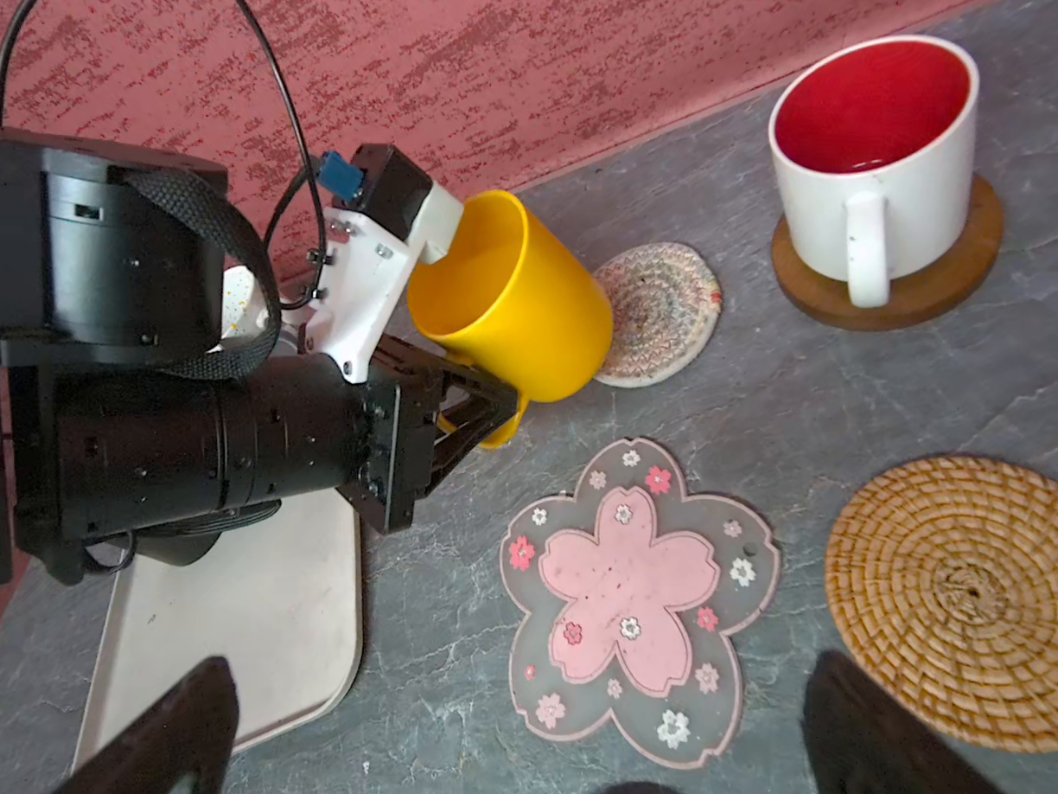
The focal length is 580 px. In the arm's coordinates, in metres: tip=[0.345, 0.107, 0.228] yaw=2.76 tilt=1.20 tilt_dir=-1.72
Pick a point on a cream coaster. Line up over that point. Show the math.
Cream coaster: pixel (664, 314)
Spot straight below the gripper: (766, 788)
Offset right in the image ~ 0.002 m
Offset up in the image ~ 0.237 m
Image right, in the arm's axes = (cos(yaw), sin(yaw)) = (cos(2.76), sin(2.76)) = (-0.928, 0.372)
Image up, in the arm's axes = (-sin(yaw), cos(yaw)) = (-0.372, -0.928)
Move = offset right * image right + offset up * image up = 0.002 * (-0.928, 0.372) + 0.237 * (-0.372, -0.928) = (-0.090, -0.219) m
Goal = tip + move = (0.345, 0.107) + (-0.090, -0.219) = (0.255, -0.112) m
Distance to move = sqrt((-0.090)**2 + (-0.219)**2) = 0.237 m
Lined up to begin with (within 0.02 m)? 0.237 >= 0.02, so no
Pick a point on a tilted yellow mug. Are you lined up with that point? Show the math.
Tilted yellow mug: pixel (520, 298)
Spot straight below the gripper: (766, 788)
Offset right in the image ~ -0.040 m
Offset up in the image ~ 0.172 m
Image right, in the arm's axes = (cos(yaw), sin(yaw)) = (cos(2.76), sin(2.76)) = (-0.928, 0.372)
Image up, in the arm's axes = (-sin(yaw), cos(yaw)) = (-0.372, -0.928)
Move = offset right * image right + offset up * image up = -0.040 * (-0.928, 0.372) + 0.172 * (-0.372, -0.928) = (-0.027, -0.174) m
Goal = tip + move = (0.345, 0.107) + (-0.027, -0.174) = (0.318, -0.067) m
Distance to move = sqrt((-0.027)**2 + (-0.174)**2) = 0.176 m
Lined up (within 0.02 m)? 0.176 >= 0.02, so no
